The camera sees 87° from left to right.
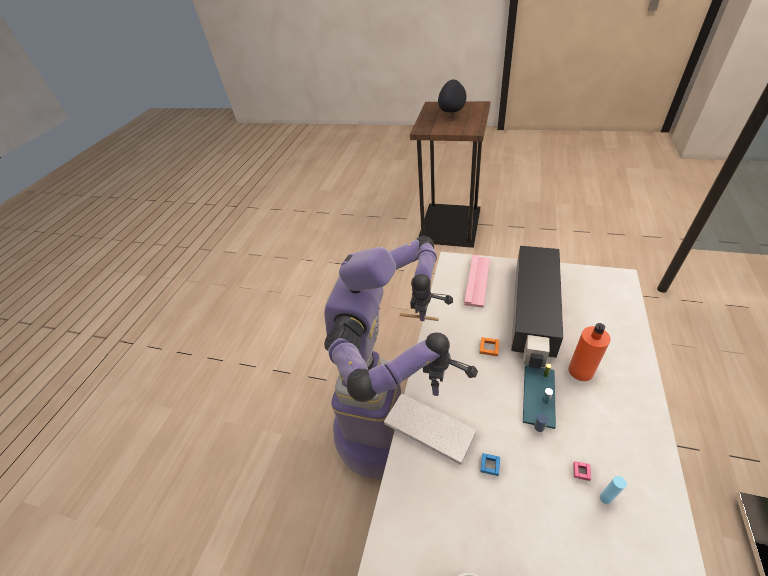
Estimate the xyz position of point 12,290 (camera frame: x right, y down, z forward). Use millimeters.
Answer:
(-3073, 21, 3323)

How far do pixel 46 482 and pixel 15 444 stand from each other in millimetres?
397

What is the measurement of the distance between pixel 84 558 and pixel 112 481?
1.123 ft

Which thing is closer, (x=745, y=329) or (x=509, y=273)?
(x=509, y=273)

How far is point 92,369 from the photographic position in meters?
2.64

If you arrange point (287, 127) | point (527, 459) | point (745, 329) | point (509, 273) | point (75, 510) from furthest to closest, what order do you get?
point (287, 127), point (745, 329), point (75, 510), point (509, 273), point (527, 459)

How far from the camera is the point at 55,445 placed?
2.28 m

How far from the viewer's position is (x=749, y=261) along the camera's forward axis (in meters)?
2.70

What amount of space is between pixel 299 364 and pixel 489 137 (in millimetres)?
3228

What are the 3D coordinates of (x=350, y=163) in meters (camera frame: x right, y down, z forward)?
(-0.353, -1.312, 4.234)

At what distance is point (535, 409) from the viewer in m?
1.33

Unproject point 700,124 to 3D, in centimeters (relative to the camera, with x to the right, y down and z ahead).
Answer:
(269.3, -139.1, 341.7)

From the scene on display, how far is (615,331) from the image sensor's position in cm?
152.4

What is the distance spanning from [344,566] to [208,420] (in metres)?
1.10

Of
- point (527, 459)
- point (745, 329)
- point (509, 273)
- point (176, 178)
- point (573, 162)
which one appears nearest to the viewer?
point (527, 459)

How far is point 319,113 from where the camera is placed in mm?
4927

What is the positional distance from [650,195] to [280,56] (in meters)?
4.05

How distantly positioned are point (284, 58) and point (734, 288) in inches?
185.14

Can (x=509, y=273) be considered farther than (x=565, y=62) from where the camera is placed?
No

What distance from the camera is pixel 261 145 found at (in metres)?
4.77

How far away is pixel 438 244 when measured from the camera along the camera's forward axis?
10.358 feet

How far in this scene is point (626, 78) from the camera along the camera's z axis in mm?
3778

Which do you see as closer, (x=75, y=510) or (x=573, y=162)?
(x=75, y=510)
